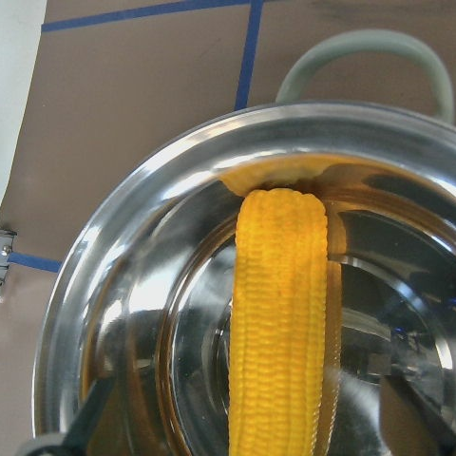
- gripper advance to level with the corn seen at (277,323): 0.046 m.
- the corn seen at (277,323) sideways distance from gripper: 0.019 m to the right.
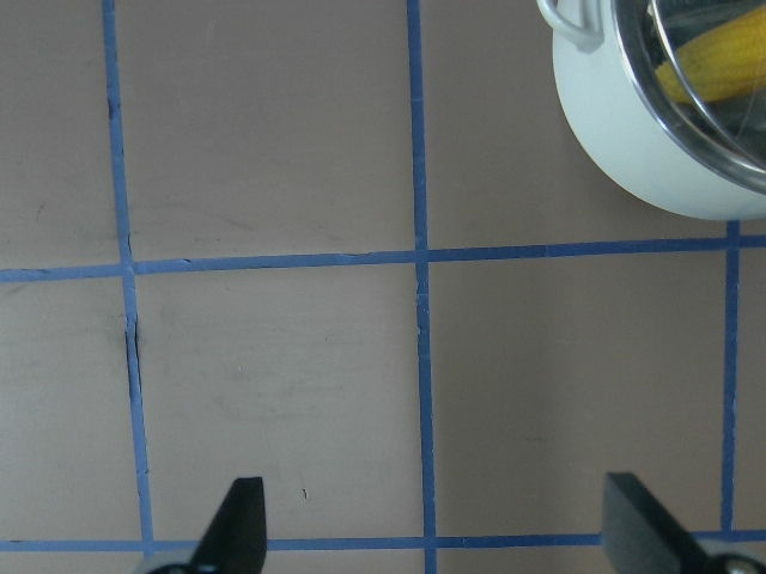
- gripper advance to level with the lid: 0.201 m.
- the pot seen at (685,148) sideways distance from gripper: 0.151 m to the right.
